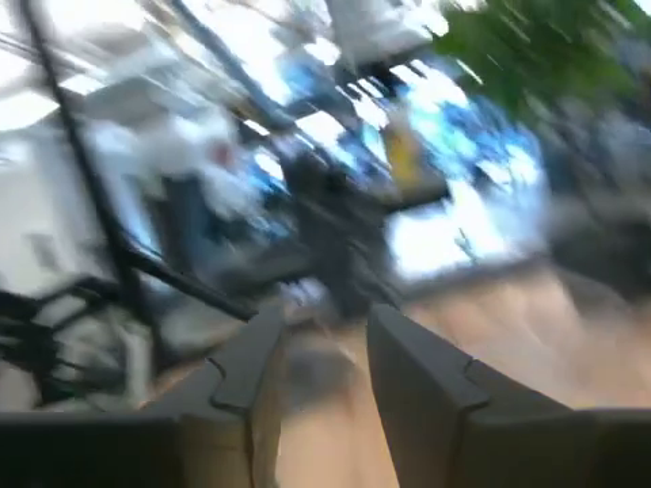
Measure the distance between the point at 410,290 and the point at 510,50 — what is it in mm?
420

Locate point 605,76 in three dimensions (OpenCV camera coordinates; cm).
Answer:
(30.6, -18.4, 50.5)

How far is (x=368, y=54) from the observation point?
308.8 cm

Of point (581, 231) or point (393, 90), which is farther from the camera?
point (393, 90)

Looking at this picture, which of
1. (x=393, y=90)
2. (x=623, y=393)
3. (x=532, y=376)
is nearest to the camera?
(x=623, y=393)

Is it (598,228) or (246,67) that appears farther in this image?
(246,67)

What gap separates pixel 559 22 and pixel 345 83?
2904mm

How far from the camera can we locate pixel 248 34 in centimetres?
334.8

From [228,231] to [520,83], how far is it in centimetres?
322.1

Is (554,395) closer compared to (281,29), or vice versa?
(554,395)

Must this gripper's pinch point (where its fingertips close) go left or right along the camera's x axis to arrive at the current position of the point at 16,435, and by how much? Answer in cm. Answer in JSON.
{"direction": "left", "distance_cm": 2.6}

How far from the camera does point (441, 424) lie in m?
0.067

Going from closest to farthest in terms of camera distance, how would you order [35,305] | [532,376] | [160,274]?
[532,376] < [160,274] < [35,305]

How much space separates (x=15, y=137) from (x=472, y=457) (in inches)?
147.41

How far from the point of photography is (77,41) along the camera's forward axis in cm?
330.4

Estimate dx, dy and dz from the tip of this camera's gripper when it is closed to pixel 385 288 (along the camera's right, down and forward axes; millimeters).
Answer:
(104, 60, 692)

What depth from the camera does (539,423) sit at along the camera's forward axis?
0.047 m

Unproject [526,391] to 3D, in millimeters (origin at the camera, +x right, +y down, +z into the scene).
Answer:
(30, 22, 67)

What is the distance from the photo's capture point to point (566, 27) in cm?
48.1

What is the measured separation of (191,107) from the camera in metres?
3.529

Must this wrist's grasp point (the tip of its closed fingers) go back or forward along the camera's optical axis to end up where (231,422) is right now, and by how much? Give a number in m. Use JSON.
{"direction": "back", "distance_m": 0.061}

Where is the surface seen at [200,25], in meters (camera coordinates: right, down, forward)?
(-0.978, -1.703, 3.351)

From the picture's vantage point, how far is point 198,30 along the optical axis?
3362 millimetres

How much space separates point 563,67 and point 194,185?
321.8 centimetres

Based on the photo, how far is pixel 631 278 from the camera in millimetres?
522

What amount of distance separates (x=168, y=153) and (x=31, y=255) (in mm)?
1312

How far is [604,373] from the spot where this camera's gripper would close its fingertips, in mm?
448
